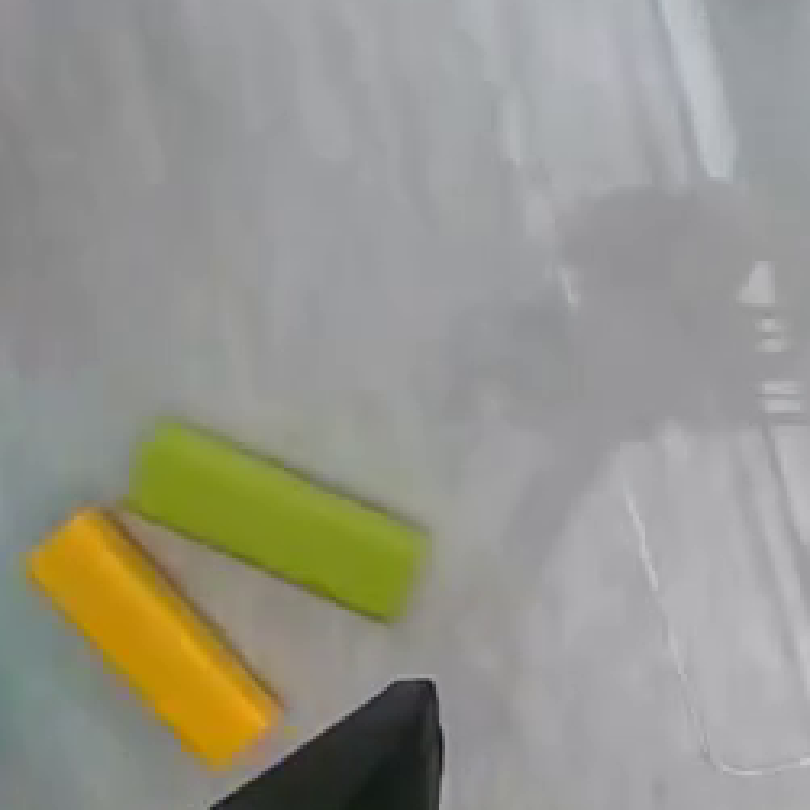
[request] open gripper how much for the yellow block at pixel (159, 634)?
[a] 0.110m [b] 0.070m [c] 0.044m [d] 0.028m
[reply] [d]
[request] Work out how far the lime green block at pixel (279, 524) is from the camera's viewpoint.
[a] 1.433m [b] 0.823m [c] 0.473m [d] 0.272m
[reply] [d]
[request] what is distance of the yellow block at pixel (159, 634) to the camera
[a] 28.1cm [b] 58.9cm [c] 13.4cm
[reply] [a]
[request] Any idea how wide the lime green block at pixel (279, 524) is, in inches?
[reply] 1.1in
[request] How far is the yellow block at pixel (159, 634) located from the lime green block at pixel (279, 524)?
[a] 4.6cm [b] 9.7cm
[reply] [a]
